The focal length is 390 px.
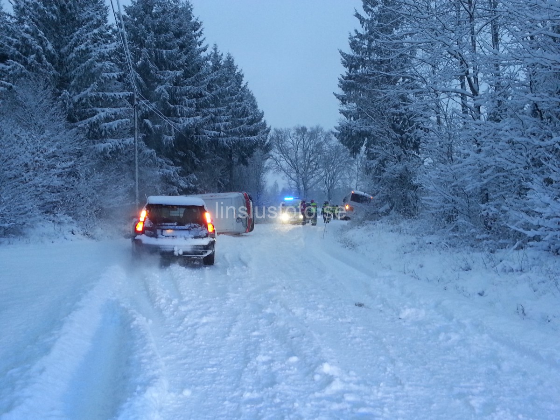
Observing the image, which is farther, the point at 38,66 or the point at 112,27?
the point at 112,27

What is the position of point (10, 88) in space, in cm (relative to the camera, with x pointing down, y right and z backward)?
(-618, -1373, -1977)

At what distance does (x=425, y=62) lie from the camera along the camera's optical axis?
10.9 metres

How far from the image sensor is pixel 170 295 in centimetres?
698

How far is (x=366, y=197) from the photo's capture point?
1045 inches

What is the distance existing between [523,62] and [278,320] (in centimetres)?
635

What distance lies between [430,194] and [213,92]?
2417cm

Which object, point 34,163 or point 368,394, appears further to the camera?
point 34,163

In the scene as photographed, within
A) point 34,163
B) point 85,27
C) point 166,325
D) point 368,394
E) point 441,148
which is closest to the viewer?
point 368,394

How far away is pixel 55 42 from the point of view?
71.7 feet

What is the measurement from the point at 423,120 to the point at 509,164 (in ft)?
14.7

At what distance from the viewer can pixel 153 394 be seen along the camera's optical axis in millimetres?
3293

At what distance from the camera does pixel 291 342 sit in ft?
15.5

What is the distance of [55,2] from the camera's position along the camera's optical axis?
2148 centimetres

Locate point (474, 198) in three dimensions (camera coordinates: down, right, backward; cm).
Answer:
(-34, 555, -1106)

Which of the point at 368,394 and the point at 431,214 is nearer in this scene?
the point at 368,394

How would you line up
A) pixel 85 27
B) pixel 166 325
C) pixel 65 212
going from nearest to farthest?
1. pixel 166 325
2. pixel 65 212
3. pixel 85 27

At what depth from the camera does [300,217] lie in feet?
104

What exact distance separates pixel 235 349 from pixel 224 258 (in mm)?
7391

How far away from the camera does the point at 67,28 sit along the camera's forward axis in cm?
2228

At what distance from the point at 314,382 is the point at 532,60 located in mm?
6630

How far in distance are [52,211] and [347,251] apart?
1324 cm

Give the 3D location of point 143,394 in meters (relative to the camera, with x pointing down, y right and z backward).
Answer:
(1.54, -1.14, -3.25)
